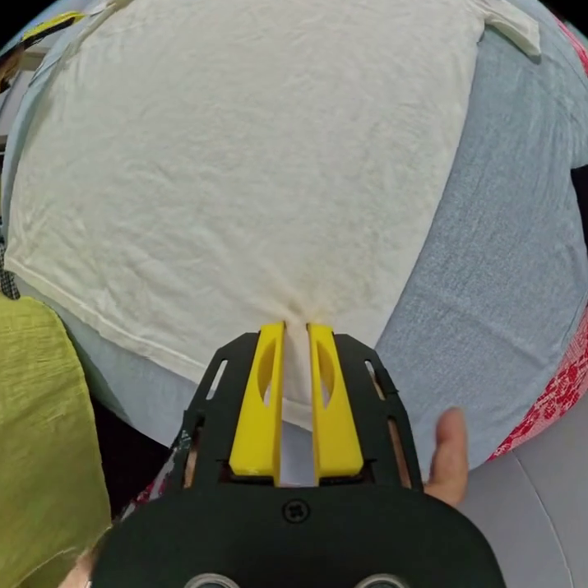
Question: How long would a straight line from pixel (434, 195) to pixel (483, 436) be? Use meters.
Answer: ~0.36 meters

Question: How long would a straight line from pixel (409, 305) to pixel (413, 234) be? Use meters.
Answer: ~0.07 meters

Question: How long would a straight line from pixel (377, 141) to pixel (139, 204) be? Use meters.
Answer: ~0.25 meters

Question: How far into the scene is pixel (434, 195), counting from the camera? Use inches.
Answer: It's roughly 7 inches from the lens.

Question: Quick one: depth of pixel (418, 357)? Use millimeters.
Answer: It's 222 millimeters away.

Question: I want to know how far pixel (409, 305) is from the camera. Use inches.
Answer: Roughly 8 inches from the viewpoint.

